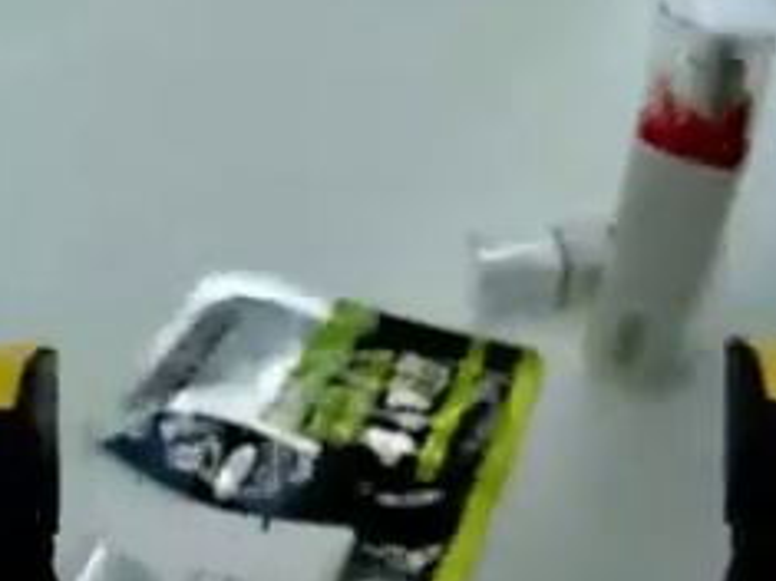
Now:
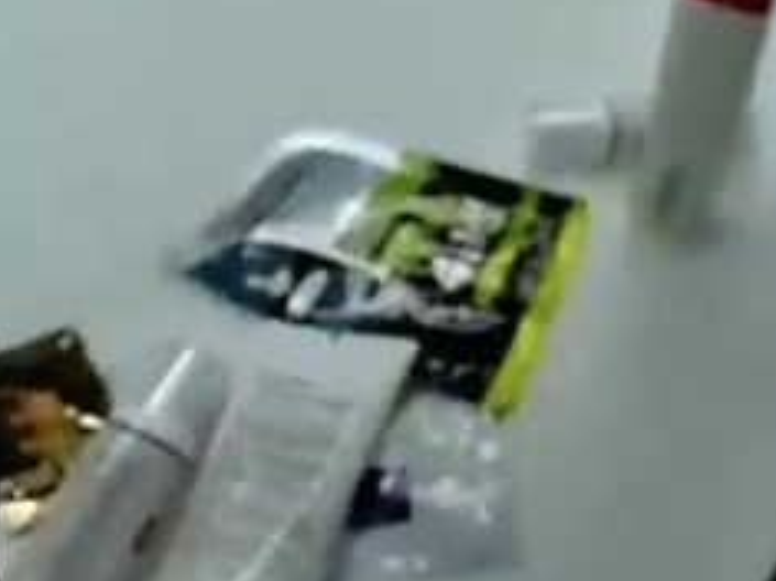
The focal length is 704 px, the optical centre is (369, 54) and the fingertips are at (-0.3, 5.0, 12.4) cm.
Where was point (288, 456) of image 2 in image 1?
out of view
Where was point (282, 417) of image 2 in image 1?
out of view
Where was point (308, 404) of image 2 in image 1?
out of view
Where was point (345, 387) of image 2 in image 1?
out of view
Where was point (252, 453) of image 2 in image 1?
out of view
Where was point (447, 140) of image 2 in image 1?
[383, 282]
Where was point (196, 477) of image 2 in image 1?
out of view
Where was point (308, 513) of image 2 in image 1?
out of view
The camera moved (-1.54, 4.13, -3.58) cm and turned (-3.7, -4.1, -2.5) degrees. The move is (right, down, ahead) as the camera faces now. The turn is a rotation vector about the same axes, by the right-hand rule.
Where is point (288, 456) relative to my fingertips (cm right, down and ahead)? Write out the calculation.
In image 1: out of view, so can't triangulate
Depth ~ 19.5 cm
Right of the camera ~ -2.6 cm
Down from the camera ~ 12.7 cm
Offset = (right, down, depth) - fingertips = (-2.6, 12.7, 19.5) - (-0.3, 5.0, 12.4) = (-2.3, 7.7, 7.1) cm
Between the fingers? no
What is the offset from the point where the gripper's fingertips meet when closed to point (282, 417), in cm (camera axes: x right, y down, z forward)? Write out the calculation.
In image 1: out of view, so can't triangulate
Depth ~ 21.0 cm
Right of the camera ~ -2.9 cm
Down from the camera ~ 12.0 cm
Offset = (right, down, depth) - fingertips = (-2.9, 12.0, 21.0) - (-0.3, 5.0, 12.4) = (-2.6, 7.0, 8.6) cm
Between the fingers? no
